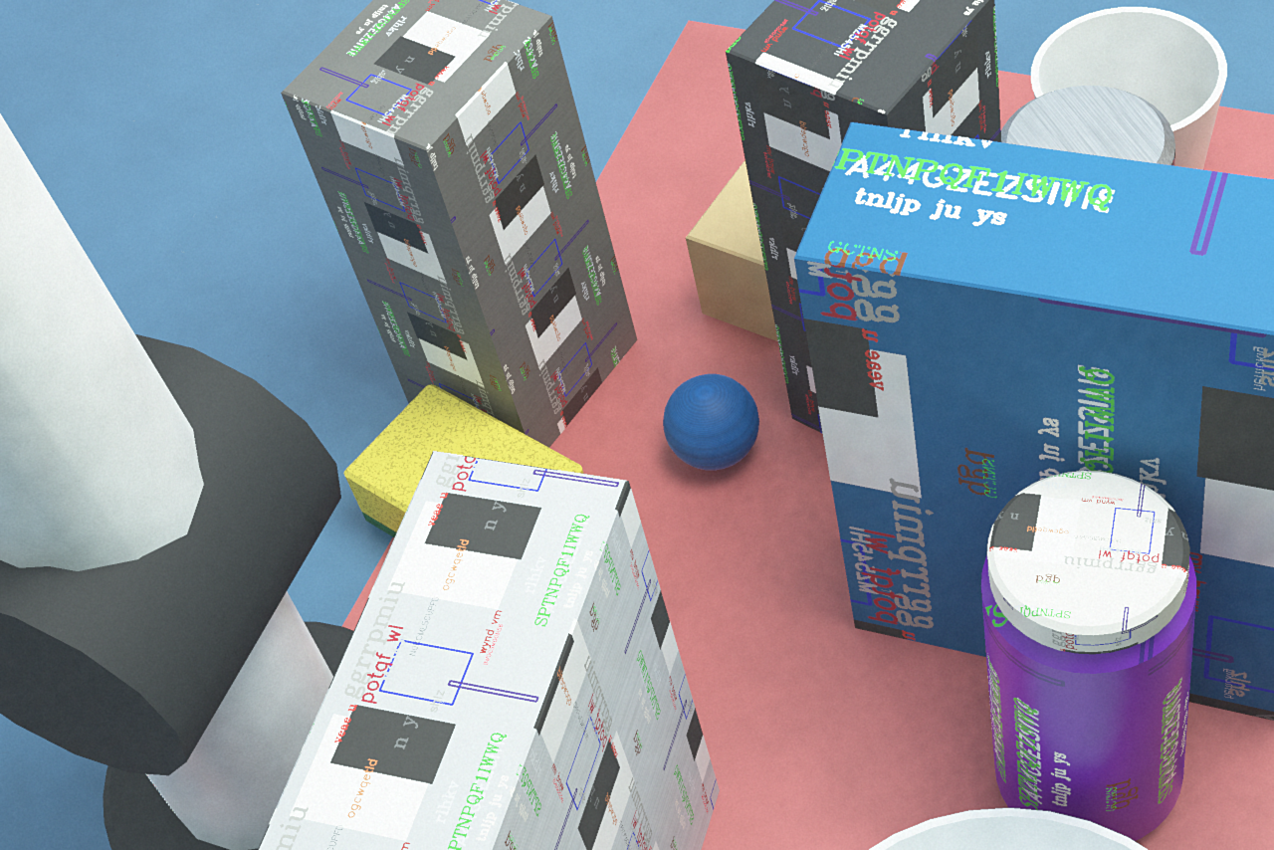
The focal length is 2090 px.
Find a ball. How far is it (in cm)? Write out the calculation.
Position in the image: (711, 422)
Opposite edges: (663, 422), (758, 422)
Size in pixels = 758 - 663 = 95 px
True size ≈ 3.9 cm
Distance = focal length * true size / size in pixels = 2090 * 3.9 / 95 = 85.8 cm
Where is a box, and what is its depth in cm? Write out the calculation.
Position in the image: (468, 204)
Opposite edges: (353, 267), (591, 170)
Size in pixels = sqrt((591 - 353)^2 + (267 - 170)^2) = 257 px
True size ≈ 10.4 cm
Distance = focal length * true size / size in pixels = 2090 * 10.4 / 257 = 84.6 cm
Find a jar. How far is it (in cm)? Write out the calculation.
Position in the image: (1090, 650)
Opposite edges: (985, 646), (1191, 661)
Size in pixels = sqrt((1191 - 985)^2 + (661 - 646)^2) = 207 px
True size ≈ 6.4 cm
Distance = focal length * true size / size in pixels = 2090 * 6.4 / 207 = 64.6 cm
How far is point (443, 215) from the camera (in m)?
0.773
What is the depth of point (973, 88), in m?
0.734
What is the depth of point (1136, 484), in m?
0.658
